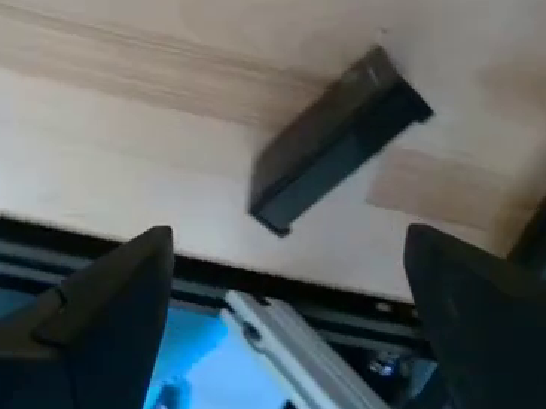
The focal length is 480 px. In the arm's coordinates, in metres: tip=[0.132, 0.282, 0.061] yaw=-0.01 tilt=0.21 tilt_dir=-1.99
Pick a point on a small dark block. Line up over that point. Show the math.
Small dark block: at (341, 142)
Where the gripper would land: (296, 149)
Gap right in the image ≈ 0.013 m
Gap up in the image ≈ 0.006 m
Image right, in the arm's axes = (cos(yaw), sin(yaw)) = (cos(-0.01), sin(-0.01)) = (1.000, -0.010)
Image up, in the arm's axes = (-sin(yaw), cos(yaw)) = (0.010, 1.000)
Move = gap right × image right + gap up × image up = 0.013 × (1.000, -0.010) + 0.006 × (0.010, 1.000) = (0.013, 0.006) m
Target = tip + move = (0.132, 0.282) + (0.013, 0.006) = (0.145, 0.288) m
Distance to move = √(0.013² + 0.006²) = 0.014 m
Lined up before the move (within 0.02 m)? 0.014 < 0.02, so yes
